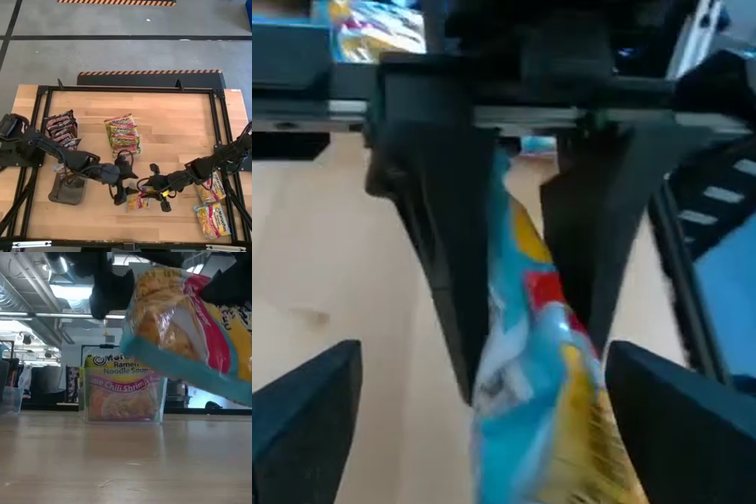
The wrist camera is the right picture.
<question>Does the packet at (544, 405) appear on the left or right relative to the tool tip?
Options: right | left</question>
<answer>right</answer>
